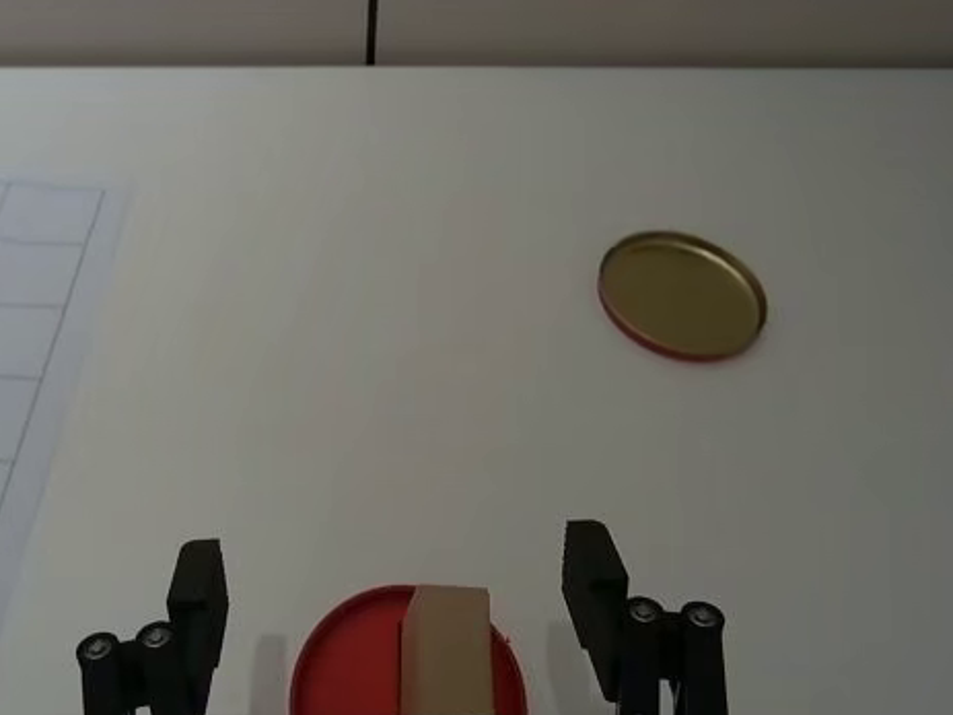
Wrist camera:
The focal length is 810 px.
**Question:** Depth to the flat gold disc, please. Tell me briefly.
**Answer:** 331 mm, roughly.

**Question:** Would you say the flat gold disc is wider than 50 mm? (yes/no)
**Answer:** yes

